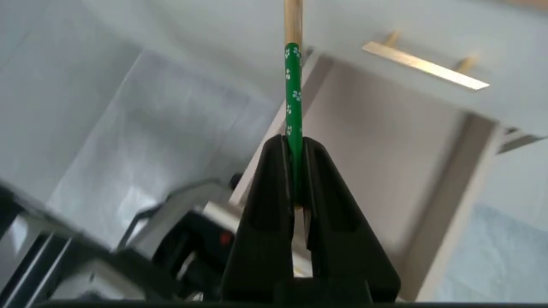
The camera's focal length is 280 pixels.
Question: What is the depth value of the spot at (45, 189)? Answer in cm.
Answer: approximately 114.7 centimeters

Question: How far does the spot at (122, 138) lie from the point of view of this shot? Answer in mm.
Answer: approximately 1164 millimeters

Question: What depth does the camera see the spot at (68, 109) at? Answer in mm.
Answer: approximately 1054 millimeters

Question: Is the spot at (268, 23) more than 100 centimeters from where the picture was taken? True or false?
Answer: false

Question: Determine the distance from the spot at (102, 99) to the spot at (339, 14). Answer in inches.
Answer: approximately 44.4 inches

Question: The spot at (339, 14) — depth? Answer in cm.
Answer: approximately 34.2 centimeters

